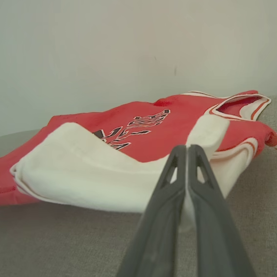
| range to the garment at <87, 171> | 0.162 m. |
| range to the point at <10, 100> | 0.775 m. |
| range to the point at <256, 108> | 0.270 m. |
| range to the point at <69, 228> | 0.243 m. |
